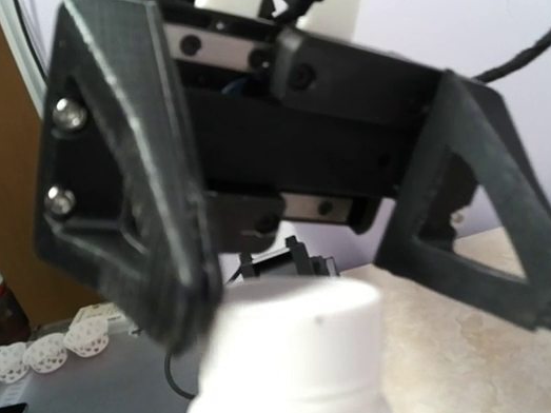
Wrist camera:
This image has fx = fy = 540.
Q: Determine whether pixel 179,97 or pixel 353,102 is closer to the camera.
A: Pixel 179,97.
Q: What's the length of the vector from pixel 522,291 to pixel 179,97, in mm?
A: 90 mm.
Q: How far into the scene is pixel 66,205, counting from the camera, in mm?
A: 118 mm.
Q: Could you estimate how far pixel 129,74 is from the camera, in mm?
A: 92 mm.
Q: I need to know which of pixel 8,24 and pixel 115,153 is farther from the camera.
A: Pixel 8,24.
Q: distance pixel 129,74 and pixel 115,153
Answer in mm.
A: 14 mm.
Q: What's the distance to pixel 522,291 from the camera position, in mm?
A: 121 mm.
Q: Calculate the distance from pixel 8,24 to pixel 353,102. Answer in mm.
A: 629 mm.
